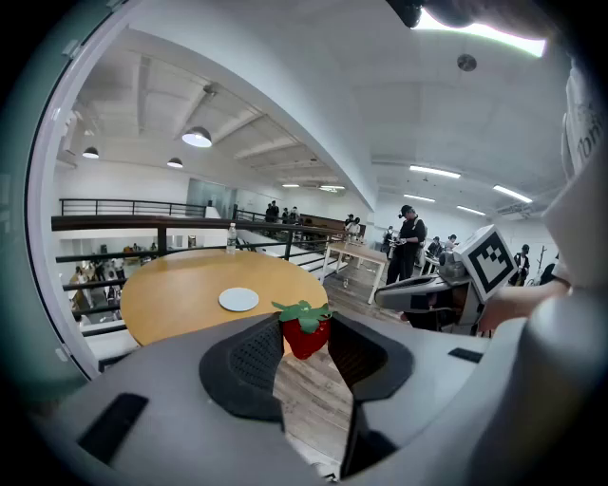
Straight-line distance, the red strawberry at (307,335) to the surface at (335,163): 8.5 ft.
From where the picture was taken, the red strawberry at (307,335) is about 0.3 ft away.
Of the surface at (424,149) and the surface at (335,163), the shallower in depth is the surface at (335,163).
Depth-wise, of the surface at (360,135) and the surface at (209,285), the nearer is the surface at (209,285).
